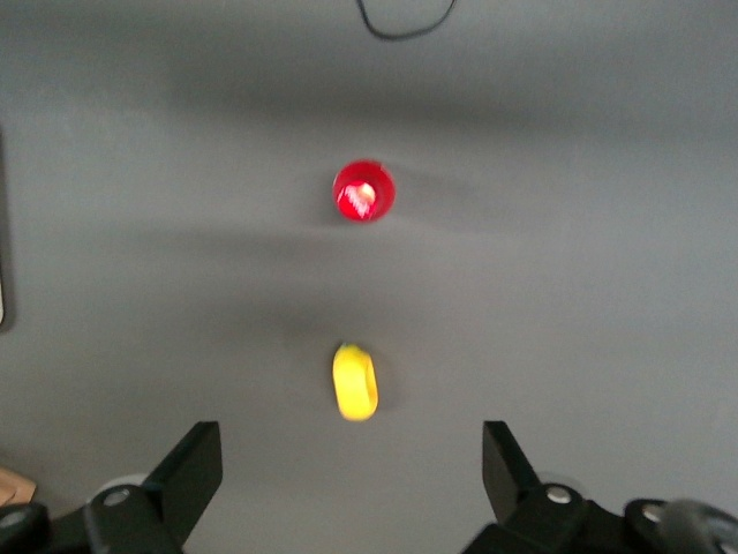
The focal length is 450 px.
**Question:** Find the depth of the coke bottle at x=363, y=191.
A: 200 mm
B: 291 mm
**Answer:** B: 291 mm

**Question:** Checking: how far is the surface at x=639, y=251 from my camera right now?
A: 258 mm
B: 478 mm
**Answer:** B: 478 mm

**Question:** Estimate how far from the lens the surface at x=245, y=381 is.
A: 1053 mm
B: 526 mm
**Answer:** B: 526 mm

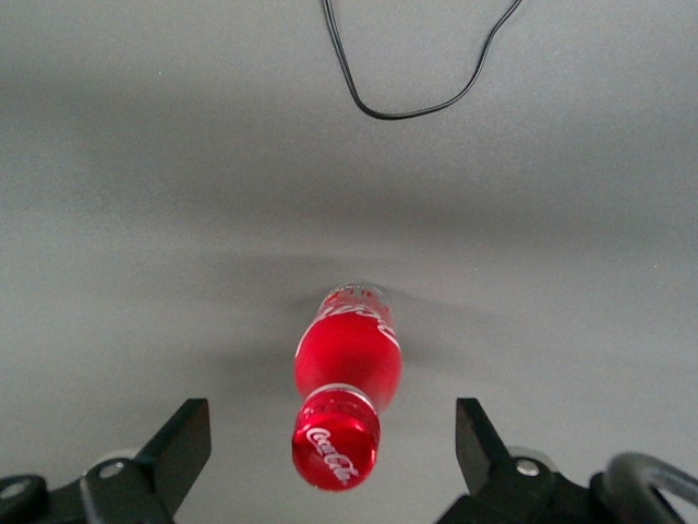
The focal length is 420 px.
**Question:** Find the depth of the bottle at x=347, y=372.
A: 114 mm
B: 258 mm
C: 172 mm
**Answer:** C: 172 mm

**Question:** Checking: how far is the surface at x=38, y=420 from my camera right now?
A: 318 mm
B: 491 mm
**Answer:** A: 318 mm

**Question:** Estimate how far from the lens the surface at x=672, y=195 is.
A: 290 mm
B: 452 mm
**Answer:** A: 290 mm

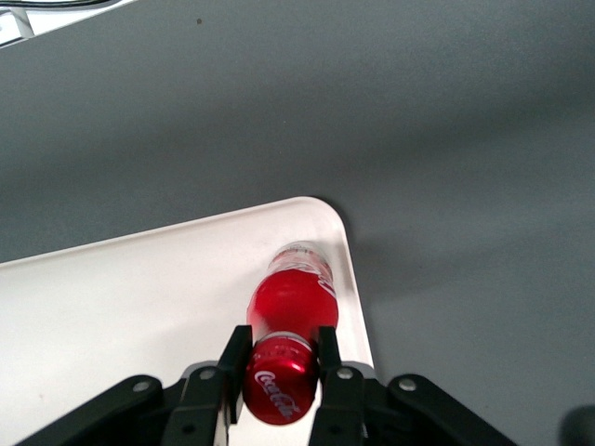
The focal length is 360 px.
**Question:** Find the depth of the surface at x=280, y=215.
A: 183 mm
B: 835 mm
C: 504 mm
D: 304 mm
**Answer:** D: 304 mm

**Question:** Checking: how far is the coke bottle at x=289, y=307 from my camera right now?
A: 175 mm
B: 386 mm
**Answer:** A: 175 mm

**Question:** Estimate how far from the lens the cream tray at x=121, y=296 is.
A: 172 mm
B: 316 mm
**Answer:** B: 316 mm

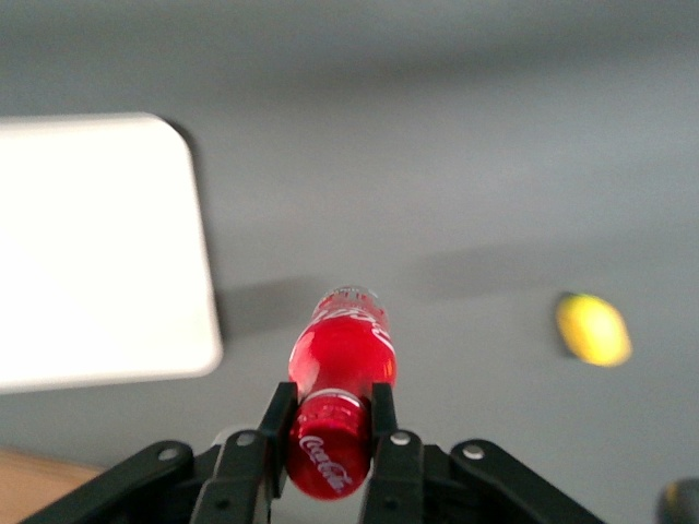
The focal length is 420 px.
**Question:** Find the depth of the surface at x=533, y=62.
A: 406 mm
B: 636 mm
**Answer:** A: 406 mm

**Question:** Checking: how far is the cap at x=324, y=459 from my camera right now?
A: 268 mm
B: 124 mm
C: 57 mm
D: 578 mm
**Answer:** B: 124 mm

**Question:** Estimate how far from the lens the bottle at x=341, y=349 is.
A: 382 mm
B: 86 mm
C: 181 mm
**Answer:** C: 181 mm

